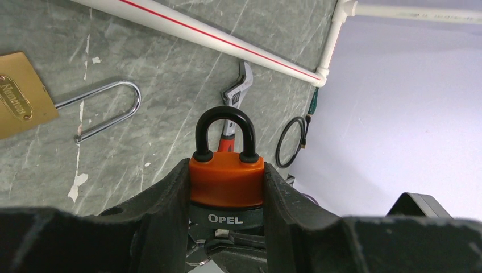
Prompt: The padlock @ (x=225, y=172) wider than 0.09 m?
(1) Yes
(2) No
Response: 2

Prompt: Imagine sliding the padlock @ (x=225, y=172) to where the black shackle @ (x=218, y=113) is: how far left/right, up/down and forward/back does it go, by the camera's axes?
(1) 0.00 m to the left, 0.03 m down, 0.01 m back
(2) 0.00 m to the left, 0.03 m up, 0.01 m back
Response: 2

